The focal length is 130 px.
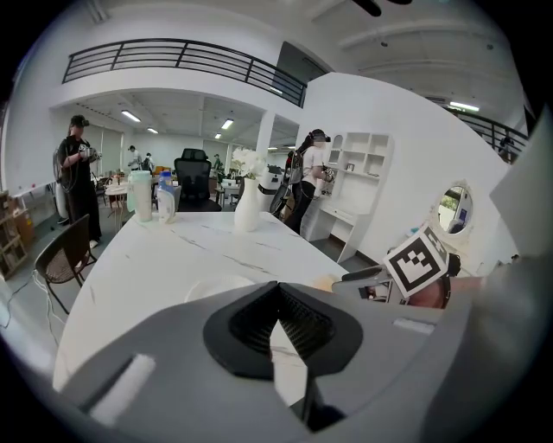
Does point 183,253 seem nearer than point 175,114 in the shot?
Yes

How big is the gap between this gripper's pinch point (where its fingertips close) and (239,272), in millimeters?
230

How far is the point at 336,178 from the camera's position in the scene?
6.745 feet

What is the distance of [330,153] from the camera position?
2.076 metres

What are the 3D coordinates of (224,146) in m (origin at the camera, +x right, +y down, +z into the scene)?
(-2.131, -3.033, 4.864)

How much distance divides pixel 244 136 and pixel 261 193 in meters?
3.692

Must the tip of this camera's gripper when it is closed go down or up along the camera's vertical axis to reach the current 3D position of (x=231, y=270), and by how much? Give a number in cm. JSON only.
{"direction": "down", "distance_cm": 7.5}

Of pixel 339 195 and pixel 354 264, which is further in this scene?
pixel 339 195

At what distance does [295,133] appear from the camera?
3609 millimetres

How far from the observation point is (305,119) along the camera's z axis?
2.767 metres

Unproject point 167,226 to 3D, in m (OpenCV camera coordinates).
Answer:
(-0.405, 0.027, 0.408)

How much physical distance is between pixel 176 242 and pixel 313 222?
76.21 inches

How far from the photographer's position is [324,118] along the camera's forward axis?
2.292 meters

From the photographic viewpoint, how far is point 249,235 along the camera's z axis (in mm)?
486

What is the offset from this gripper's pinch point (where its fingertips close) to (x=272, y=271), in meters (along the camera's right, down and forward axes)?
(-0.015, 0.086, 0.224)

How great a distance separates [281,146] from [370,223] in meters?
4.180

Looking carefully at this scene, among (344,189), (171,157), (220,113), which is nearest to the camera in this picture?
(344,189)

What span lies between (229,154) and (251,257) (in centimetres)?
552.4

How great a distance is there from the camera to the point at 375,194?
155.0cm

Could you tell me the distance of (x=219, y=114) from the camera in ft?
9.854

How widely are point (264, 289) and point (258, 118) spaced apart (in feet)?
13.774

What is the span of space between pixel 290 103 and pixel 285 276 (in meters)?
3.837

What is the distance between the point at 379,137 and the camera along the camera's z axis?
1427mm

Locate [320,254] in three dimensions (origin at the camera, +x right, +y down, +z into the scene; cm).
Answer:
(16.5, 13.1, 45.5)

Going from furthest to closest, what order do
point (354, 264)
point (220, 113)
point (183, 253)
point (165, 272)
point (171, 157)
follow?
point (171, 157)
point (220, 113)
point (354, 264)
point (183, 253)
point (165, 272)

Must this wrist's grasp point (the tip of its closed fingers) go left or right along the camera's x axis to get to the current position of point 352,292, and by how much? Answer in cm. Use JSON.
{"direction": "right", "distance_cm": 13.1}

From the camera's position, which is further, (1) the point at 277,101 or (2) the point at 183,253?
(1) the point at 277,101
